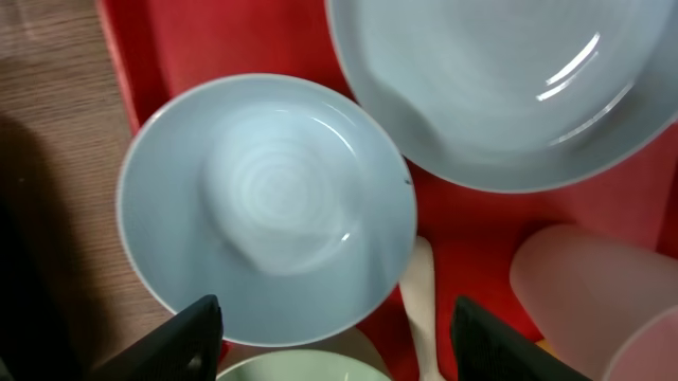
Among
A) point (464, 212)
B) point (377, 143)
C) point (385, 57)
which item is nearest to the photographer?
point (377, 143)

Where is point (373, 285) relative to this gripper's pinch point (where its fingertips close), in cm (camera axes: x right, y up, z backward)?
(1.7, -1.0, -6.7)

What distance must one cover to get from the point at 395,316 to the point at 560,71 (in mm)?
165

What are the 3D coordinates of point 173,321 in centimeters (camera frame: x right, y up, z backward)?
(-3.7, -2.9, -7.6)

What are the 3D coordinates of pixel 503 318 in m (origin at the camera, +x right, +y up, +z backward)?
(0.106, -0.082, -0.221)

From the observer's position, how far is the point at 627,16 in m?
0.167

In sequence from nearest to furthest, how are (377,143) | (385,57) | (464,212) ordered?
(377,143), (385,57), (464,212)

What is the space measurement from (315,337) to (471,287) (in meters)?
0.108

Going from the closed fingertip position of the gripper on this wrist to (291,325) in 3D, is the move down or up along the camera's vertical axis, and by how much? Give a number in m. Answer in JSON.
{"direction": "down", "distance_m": 0.031}

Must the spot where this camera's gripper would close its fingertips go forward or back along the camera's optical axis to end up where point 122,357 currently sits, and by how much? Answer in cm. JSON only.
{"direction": "back", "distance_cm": 3.4}

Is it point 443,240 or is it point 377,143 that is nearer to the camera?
point 377,143

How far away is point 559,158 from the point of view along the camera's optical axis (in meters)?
0.182

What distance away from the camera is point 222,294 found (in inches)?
6.59

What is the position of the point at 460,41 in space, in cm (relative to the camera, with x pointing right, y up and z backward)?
(5.9, 7.3, -16.6)

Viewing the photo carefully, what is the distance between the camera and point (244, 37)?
0.524 feet

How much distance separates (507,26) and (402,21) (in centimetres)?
5.3

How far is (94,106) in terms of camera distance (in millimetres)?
167

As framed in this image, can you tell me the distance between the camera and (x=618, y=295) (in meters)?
0.134

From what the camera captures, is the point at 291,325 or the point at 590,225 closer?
the point at 291,325

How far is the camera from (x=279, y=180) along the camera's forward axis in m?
0.181

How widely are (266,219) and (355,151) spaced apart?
0.061 m

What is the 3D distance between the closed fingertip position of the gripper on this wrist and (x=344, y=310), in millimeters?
71

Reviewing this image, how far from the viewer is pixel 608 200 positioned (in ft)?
0.653

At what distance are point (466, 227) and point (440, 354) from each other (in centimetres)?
9.2

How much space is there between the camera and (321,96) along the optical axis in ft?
0.431

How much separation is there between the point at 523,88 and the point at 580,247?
8.4 centimetres

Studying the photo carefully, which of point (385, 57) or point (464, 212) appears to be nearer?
point (385, 57)
